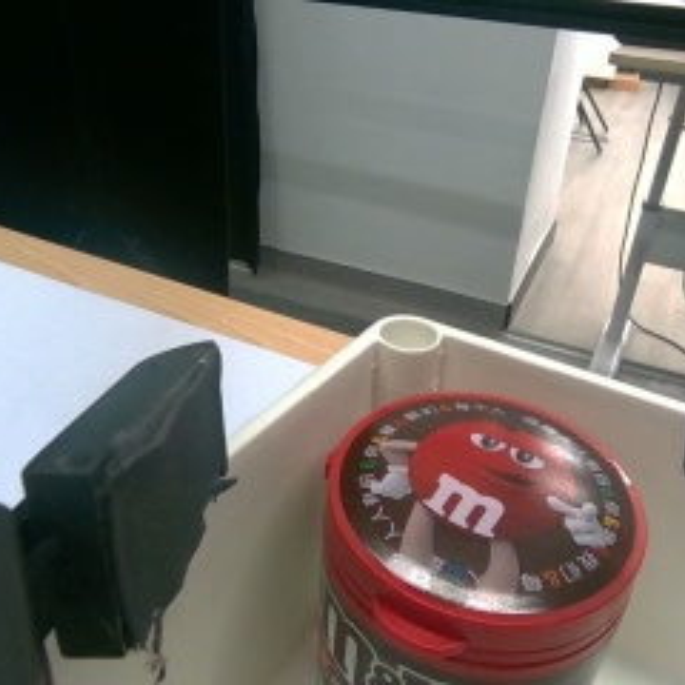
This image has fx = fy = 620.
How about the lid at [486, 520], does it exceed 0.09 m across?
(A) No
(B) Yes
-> A
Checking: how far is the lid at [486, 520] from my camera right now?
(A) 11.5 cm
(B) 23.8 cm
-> A
